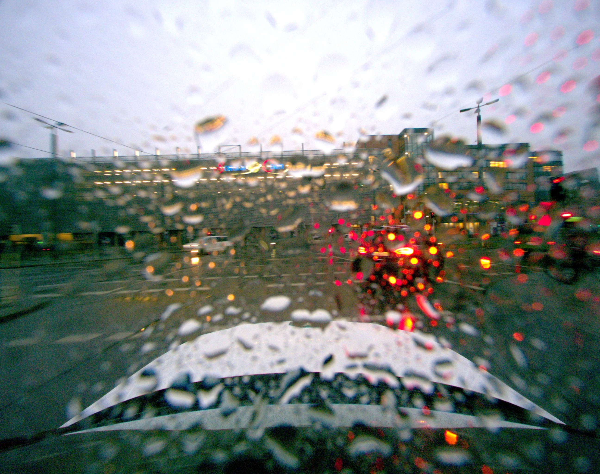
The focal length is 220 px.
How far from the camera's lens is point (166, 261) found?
39.3 meters

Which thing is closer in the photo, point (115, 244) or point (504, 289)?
point (504, 289)

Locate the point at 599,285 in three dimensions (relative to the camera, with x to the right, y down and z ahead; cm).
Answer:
(760, 126, 578)

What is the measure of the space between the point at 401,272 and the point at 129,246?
6908 cm

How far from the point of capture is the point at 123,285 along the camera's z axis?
23.1 feet

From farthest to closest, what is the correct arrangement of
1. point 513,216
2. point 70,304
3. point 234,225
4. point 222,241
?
1. point 234,225
2. point 513,216
3. point 222,241
4. point 70,304

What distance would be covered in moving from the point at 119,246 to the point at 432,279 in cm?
8360

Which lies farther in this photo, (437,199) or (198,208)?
(437,199)

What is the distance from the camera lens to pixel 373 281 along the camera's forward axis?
6.65m

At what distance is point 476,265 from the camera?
991 cm

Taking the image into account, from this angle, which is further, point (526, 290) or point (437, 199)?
point (437, 199)

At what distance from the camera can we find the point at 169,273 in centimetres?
966

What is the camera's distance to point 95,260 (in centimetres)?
1724

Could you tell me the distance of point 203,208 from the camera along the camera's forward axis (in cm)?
5634

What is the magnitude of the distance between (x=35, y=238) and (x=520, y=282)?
94.2 metres

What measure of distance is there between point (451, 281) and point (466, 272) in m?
1.85

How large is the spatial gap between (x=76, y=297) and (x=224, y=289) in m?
3.70

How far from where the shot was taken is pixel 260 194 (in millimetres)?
56420

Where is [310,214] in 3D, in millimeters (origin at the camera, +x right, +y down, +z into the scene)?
(1580, -5346, 56554)

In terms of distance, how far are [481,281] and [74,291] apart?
473 inches

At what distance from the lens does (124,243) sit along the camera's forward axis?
56.7 metres

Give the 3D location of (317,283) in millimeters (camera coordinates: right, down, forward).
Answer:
(427, 1481, 7004)

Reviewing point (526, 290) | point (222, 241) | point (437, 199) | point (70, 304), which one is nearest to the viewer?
point (70, 304)
